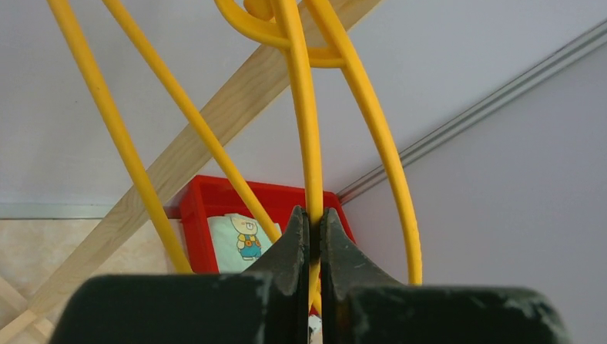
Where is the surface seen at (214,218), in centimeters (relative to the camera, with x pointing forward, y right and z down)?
(62.4, -16.4, 8.6)

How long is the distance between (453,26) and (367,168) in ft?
1.38

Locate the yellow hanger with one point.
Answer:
(305, 126)

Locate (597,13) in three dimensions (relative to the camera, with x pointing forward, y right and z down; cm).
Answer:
(54.7, 50.6, -27.2)

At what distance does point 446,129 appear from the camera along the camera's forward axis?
0.73 meters

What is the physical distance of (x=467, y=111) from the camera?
71.0cm

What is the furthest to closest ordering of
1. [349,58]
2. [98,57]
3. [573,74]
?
[573,74]
[98,57]
[349,58]

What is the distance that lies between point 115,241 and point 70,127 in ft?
0.67

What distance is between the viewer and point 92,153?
0.44 metres

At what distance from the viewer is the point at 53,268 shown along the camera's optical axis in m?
0.43

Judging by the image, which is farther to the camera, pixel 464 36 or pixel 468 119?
pixel 468 119

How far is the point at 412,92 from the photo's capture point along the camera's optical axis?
0.58 m

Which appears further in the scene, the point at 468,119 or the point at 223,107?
the point at 468,119

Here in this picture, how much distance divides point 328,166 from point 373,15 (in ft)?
1.26

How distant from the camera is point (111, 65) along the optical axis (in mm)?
338

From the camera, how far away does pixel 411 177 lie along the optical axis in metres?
0.80

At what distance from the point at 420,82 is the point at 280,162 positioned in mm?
288

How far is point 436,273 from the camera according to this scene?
0.74 metres
